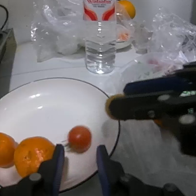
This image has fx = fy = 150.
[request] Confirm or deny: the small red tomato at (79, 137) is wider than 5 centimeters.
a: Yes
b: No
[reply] b
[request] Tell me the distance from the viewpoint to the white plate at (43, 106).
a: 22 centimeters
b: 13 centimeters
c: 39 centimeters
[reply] a
